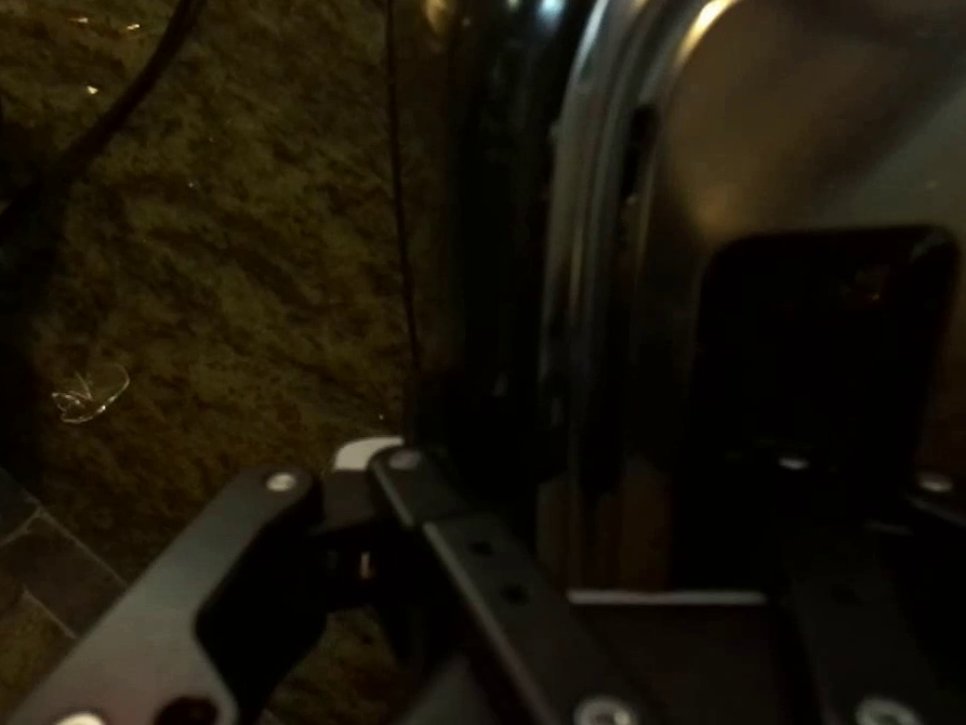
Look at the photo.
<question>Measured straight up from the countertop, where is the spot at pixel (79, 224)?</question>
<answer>about 0 cm</answer>
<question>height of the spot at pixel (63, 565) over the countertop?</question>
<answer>about 2 cm</answer>
